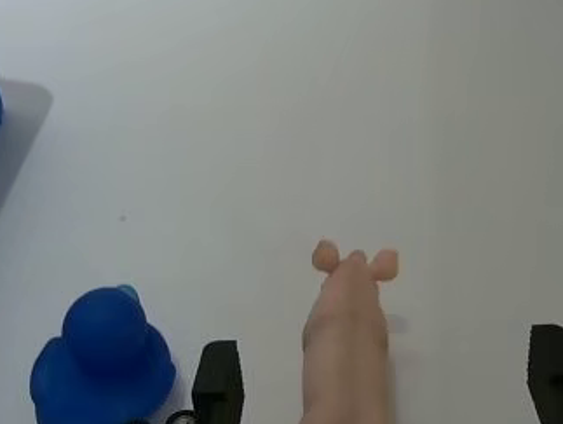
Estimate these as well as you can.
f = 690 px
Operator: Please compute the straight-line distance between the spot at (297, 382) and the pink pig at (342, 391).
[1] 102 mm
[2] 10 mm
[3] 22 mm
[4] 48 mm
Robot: [4] 48 mm
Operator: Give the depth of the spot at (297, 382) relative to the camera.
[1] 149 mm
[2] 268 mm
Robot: [2] 268 mm
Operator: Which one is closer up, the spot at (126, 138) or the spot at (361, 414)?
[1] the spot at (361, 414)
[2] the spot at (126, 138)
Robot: [1] the spot at (361, 414)
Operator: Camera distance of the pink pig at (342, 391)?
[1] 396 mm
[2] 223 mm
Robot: [2] 223 mm
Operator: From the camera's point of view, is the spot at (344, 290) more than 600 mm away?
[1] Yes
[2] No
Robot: [2] No
